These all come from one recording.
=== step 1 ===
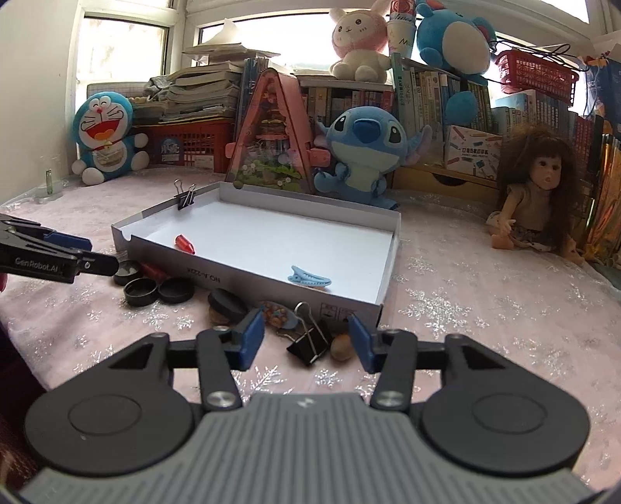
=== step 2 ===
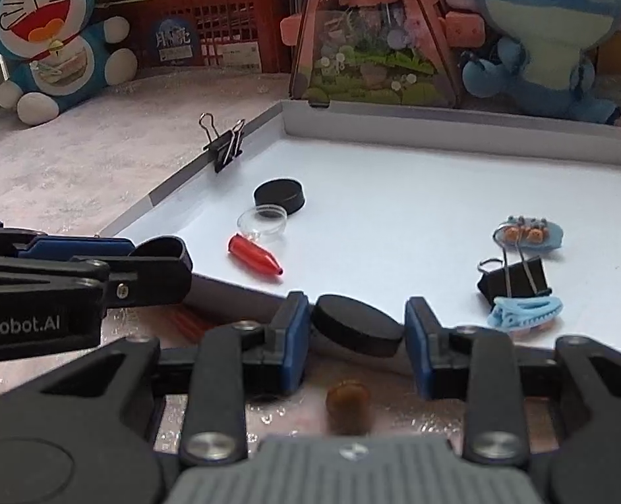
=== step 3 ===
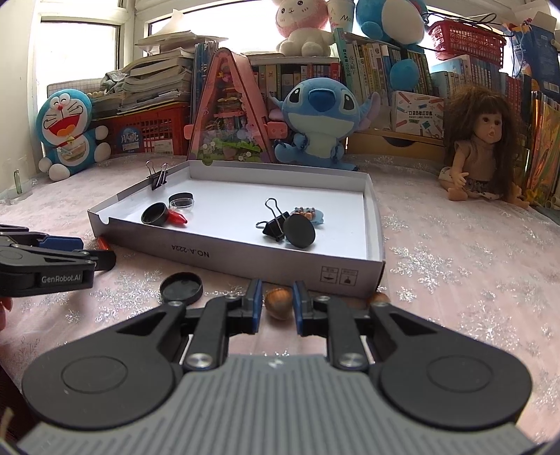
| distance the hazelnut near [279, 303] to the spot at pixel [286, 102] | 41 cm |
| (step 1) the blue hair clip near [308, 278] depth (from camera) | 26 cm |
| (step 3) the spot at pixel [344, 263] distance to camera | 17 cm |
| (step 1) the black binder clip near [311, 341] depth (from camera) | 19 cm |
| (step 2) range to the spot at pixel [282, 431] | 19 cm |
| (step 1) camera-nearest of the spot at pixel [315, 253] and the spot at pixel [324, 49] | the spot at pixel [315, 253] |
